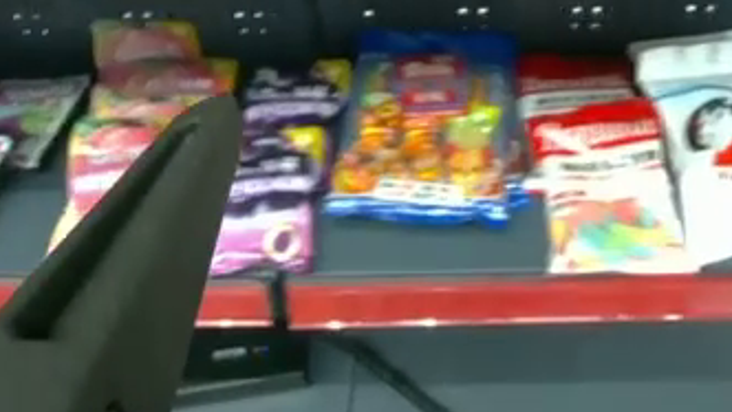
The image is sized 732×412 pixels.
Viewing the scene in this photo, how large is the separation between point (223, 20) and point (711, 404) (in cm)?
76.0

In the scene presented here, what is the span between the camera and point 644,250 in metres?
0.597

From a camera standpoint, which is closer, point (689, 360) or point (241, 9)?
point (241, 9)

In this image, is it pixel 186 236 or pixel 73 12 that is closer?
pixel 186 236

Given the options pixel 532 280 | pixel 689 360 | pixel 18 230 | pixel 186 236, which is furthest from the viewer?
pixel 689 360

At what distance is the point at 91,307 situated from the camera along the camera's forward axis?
8.8cm

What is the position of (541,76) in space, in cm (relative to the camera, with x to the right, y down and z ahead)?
(18.2, -13.5, 73.4)

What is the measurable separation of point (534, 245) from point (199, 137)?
20.99 inches

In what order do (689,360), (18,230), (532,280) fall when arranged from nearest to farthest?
1. (532,280)
2. (18,230)
3. (689,360)

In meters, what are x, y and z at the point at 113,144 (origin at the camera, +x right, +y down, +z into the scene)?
(-0.230, -0.059, 0.705)

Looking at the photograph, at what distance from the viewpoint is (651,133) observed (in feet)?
2.031

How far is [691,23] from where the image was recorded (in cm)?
72.3

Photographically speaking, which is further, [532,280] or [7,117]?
[7,117]

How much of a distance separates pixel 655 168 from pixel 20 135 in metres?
0.614

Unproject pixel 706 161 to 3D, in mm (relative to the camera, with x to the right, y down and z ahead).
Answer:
(302, -38, 611)

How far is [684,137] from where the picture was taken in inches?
24.58

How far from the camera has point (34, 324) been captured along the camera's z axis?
0.088m

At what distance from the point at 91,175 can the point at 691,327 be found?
762mm

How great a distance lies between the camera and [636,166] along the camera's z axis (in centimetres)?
61.3

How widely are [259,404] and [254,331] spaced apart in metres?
0.092

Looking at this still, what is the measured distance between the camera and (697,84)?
0.649 meters

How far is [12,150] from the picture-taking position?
74.8 cm

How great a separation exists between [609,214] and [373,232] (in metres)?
0.206
